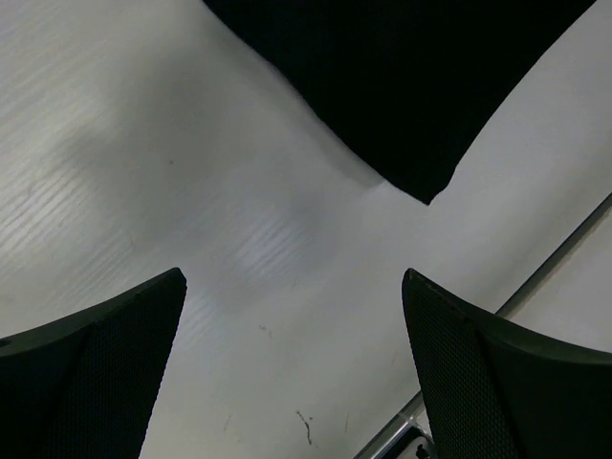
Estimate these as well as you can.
What's the depth of point (584, 336) in this frame? Answer: 16.3 inches
Point (38, 80) is how far from the camera? Answer: 6.8 inches
Which one is closer up, point (572, 176) or point (164, 161)? Answer: Point (164, 161)
